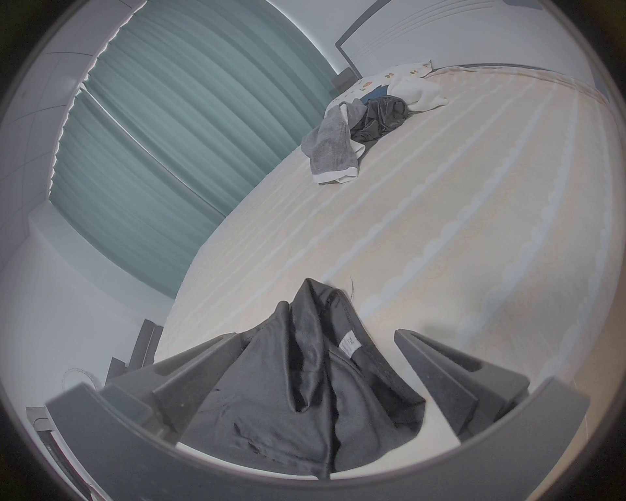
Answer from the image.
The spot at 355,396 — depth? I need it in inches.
4
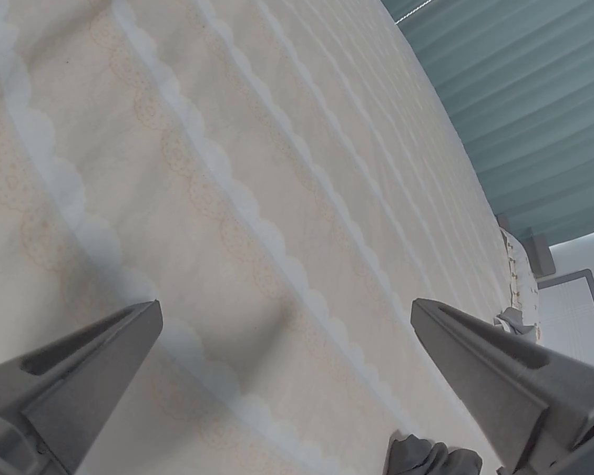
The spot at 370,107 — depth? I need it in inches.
13
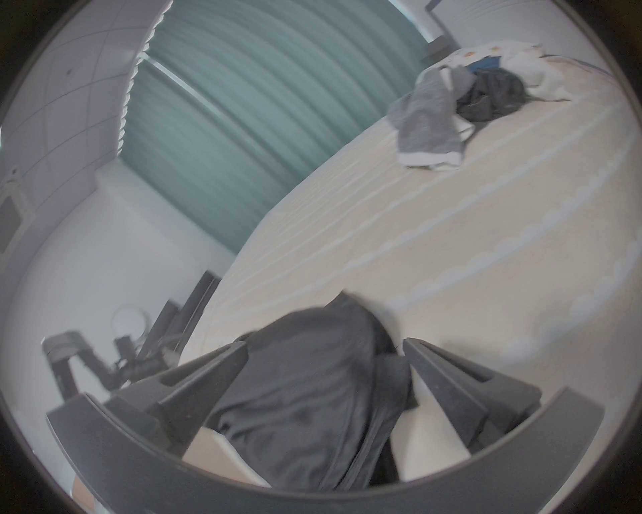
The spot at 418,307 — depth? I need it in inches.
5
